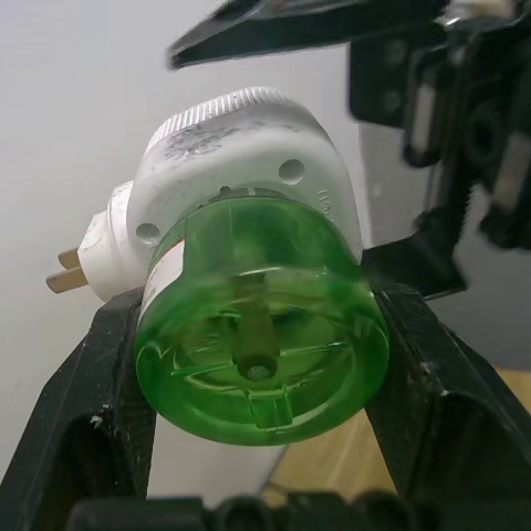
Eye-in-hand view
**Question:** How wide must the gripper open to fit around the green liquid bottle? Answer in centimeters. Leave out the unit.
**Answer:** 3.8

